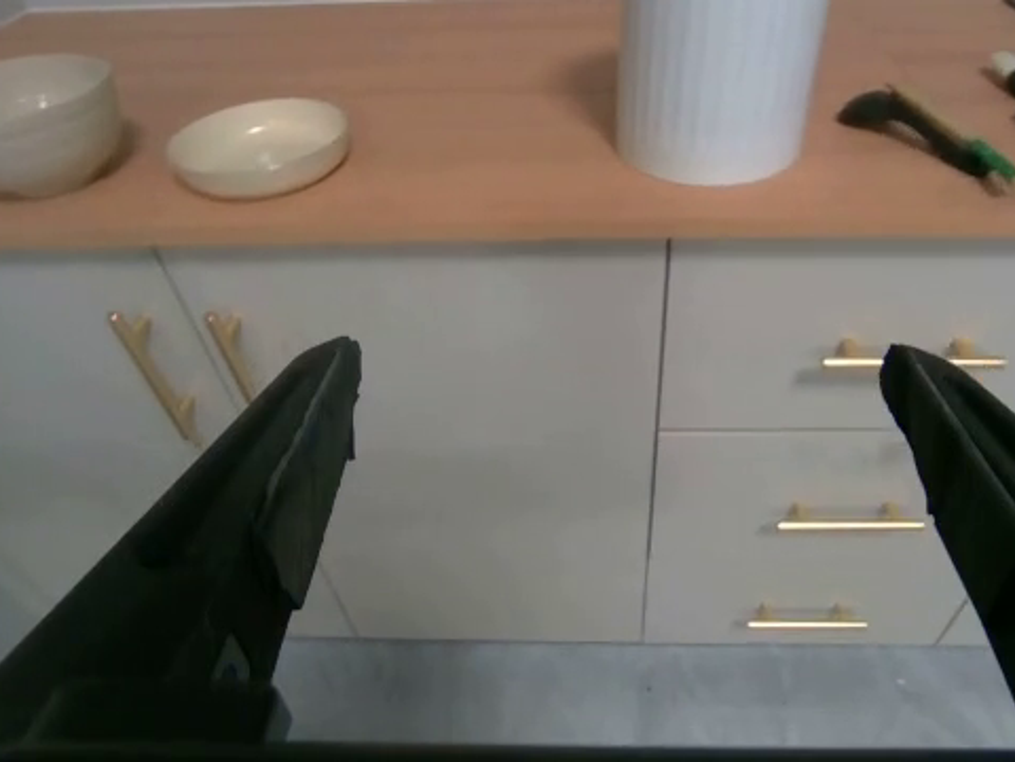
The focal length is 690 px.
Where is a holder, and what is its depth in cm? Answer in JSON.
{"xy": [722, 96], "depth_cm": 44.0}
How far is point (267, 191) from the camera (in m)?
0.482
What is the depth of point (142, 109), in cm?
62.2
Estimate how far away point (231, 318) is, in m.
0.548
